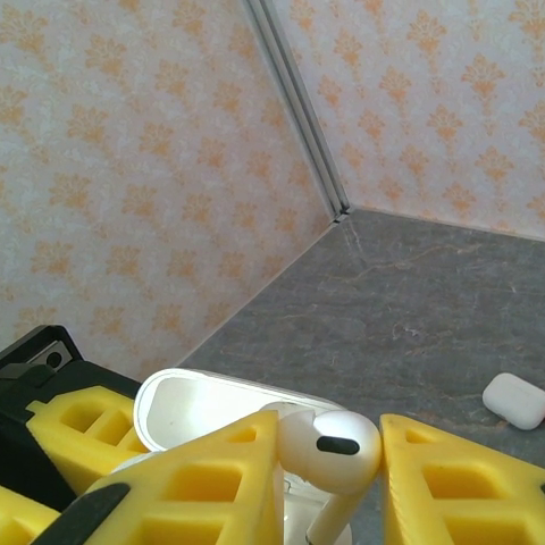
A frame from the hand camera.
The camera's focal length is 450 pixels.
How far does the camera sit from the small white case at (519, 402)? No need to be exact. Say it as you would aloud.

Seventeen inches.

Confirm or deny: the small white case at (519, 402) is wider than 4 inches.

No.

